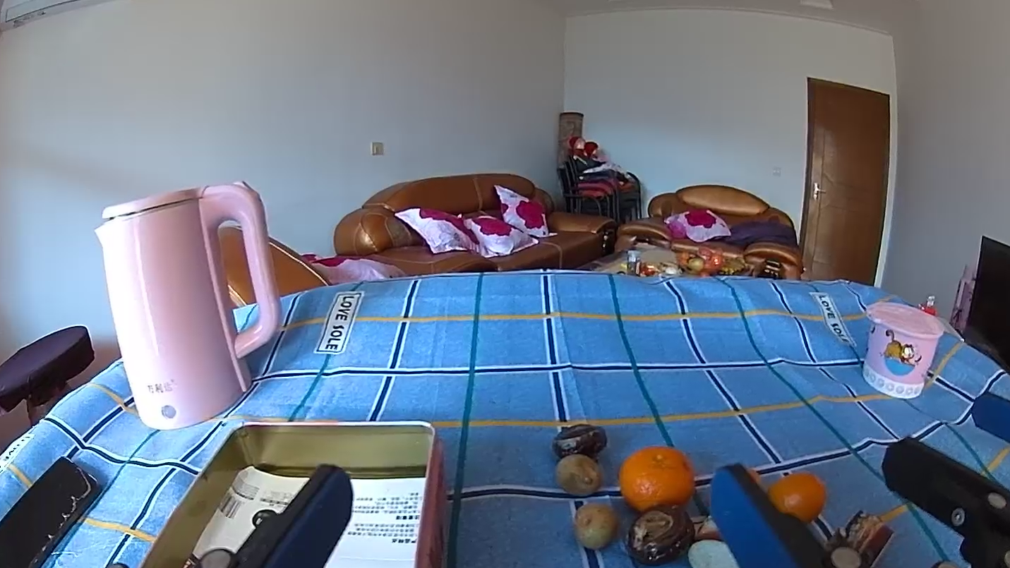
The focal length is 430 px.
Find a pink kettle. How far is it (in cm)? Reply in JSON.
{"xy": [183, 348], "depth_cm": 30.0}
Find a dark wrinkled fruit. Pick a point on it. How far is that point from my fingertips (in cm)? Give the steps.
Where the fingertips would meet: pixel (528, 457), depth ≈ 13.1 cm
Dark wrinkled fruit: pixel (583, 437), depth ≈ 28.1 cm
Ahead = object depth - fingertip depth = 28.1 - 13.1 = 15.0 cm
Right of the fingertips ≈ 3.6 cm
Down from the fingertips ≈ 2.6 cm
Straight-line distance = sqrt(ahead^2 + right^2 + down^2) = sqrt(15.0^2 + 3.6^2 + 2.6^2) = 15.6 cm
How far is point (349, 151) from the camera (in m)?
2.354
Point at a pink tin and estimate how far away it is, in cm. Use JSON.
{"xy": [900, 323], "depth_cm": 33.6}
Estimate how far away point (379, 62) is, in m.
2.303
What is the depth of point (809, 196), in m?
3.351
